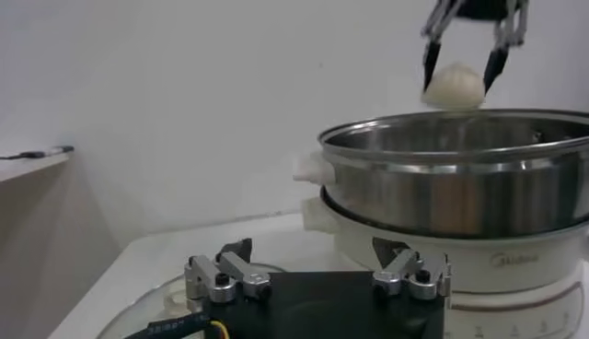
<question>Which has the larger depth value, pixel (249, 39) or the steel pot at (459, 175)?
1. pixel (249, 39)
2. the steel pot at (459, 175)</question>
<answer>1. pixel (249, 39)</answer>
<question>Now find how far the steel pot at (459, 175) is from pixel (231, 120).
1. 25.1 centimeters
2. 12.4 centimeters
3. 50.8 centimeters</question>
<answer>3. 50.8 centimeters</answer>
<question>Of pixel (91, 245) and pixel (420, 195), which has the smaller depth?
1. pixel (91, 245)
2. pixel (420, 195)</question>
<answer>2. pixel (420, 195)</answer>
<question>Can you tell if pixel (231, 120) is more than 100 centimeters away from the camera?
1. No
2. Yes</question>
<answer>1. No</answer>
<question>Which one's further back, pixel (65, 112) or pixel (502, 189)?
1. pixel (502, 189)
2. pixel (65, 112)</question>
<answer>2. pixel (65, 112)</answer>
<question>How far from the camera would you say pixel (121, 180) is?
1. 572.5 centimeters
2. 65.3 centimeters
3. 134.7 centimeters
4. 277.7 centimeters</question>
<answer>2. 65.3 centimeters</answer>
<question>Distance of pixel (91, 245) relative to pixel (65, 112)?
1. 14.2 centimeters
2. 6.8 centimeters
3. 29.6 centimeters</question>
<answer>3. 29.6 centimeters</answer>
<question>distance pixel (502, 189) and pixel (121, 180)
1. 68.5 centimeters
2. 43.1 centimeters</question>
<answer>1. 68.5 centimeters</answer>
